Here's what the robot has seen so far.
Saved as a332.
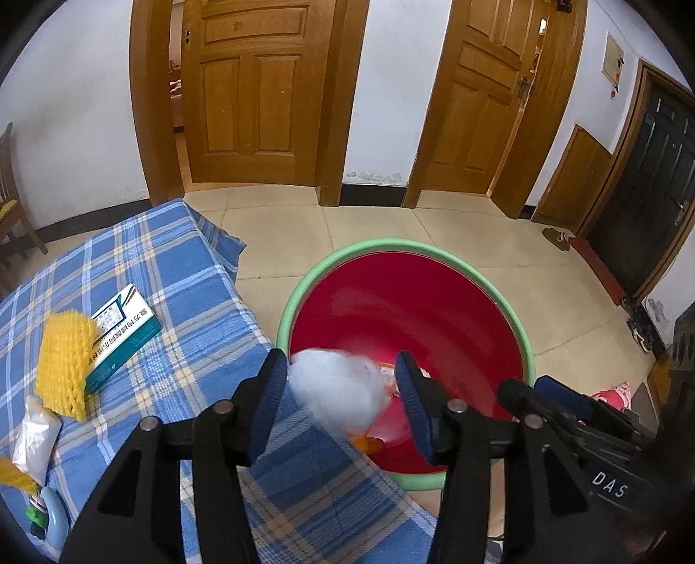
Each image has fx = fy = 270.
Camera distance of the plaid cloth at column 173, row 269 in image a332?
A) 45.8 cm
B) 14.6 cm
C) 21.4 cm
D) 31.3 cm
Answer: C)
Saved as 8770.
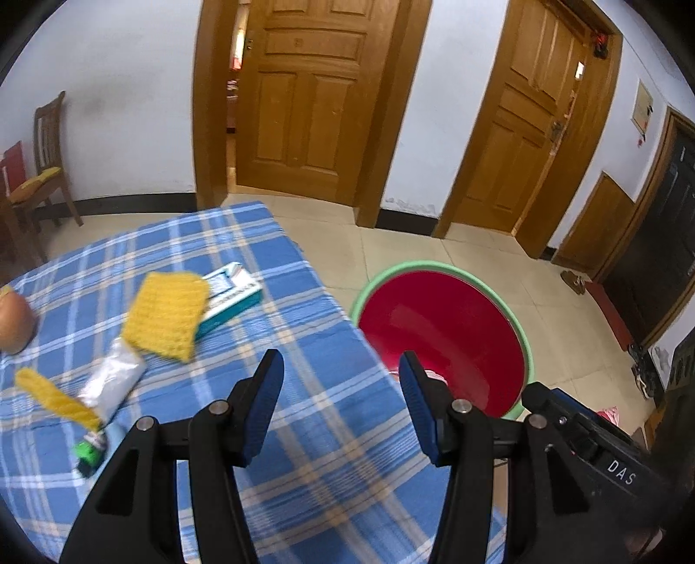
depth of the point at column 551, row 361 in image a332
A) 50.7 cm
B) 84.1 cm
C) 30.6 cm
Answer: B)
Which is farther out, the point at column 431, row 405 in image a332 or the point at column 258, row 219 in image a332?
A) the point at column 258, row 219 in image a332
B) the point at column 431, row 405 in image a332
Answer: A)
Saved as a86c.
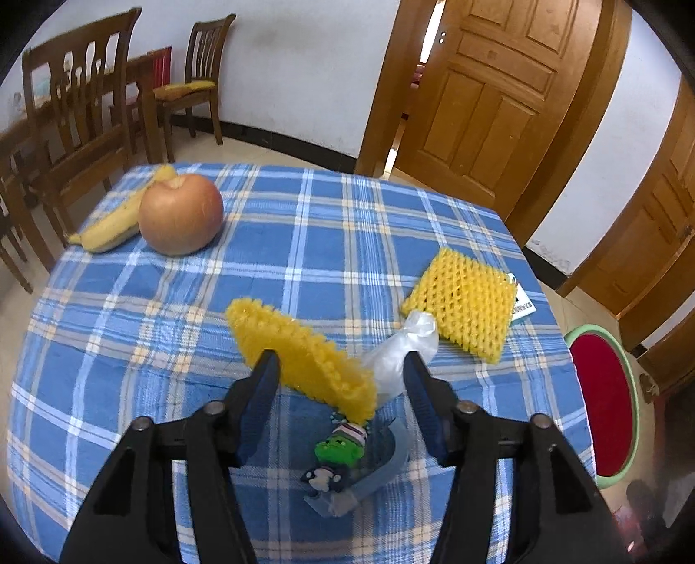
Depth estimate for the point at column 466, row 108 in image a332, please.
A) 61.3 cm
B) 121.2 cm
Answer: B)
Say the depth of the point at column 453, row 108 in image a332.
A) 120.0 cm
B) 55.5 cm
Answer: A)
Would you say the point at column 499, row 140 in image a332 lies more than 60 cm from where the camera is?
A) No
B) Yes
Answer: B)
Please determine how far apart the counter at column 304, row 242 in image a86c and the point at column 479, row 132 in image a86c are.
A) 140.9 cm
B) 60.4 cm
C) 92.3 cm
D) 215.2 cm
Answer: A)
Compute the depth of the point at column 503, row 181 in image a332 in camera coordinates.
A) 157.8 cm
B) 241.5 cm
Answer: A)
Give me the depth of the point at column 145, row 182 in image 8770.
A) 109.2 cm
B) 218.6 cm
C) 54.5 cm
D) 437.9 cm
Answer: A)
